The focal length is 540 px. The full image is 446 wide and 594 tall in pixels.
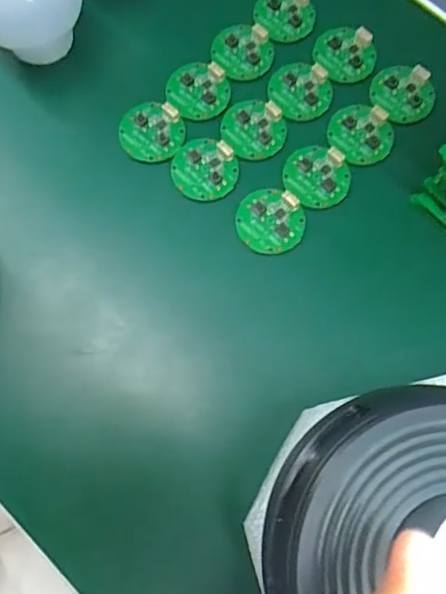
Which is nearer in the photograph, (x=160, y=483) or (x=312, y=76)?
(x=312, y=76)

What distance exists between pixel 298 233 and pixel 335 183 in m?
0.035

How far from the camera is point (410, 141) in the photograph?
29.2 cm

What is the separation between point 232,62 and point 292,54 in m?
0.036

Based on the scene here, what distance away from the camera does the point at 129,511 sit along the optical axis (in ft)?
1.096

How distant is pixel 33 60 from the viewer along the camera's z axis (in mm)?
292

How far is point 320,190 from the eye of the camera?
283mm

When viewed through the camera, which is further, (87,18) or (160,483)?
(160,483)

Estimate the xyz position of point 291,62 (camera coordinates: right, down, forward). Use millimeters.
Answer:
(39, -133, 304)

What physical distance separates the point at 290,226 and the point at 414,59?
12.4cm

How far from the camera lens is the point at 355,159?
0.288 m

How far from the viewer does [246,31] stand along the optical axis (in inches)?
11.93

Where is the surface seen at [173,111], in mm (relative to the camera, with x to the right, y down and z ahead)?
(-27, -101, 291)

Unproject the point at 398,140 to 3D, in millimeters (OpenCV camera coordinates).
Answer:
(95, -85, 292)

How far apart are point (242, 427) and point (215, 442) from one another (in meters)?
0.020

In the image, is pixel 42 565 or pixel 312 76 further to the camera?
pixel 42 565

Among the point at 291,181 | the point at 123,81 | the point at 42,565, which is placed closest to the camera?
the point at 291,181

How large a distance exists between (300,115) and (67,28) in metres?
0.132

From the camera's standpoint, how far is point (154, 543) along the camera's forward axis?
1.099 ft

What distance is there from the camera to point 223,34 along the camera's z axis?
0.303m

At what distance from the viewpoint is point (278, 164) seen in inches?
11.36

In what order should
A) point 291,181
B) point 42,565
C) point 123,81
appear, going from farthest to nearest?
1. point 42,565
2. point 123,81
3. point 291,181

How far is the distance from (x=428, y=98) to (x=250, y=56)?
101 mm
